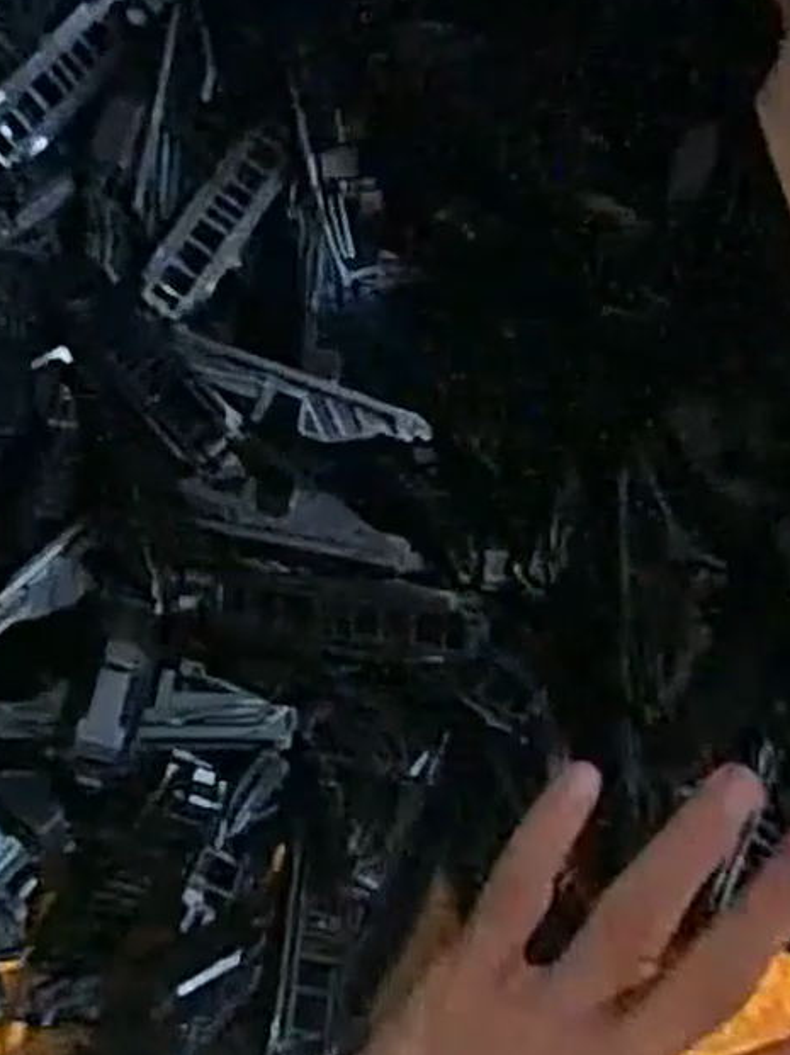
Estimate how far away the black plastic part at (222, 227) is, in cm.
37.6
